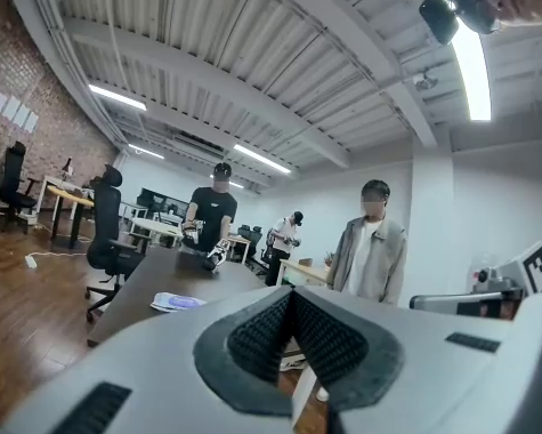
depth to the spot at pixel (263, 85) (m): 2.04
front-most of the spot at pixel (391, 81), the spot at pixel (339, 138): spot at pixel (391, 81)
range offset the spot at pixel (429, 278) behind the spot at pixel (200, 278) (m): 0.48
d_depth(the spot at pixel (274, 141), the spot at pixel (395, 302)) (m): 2.58
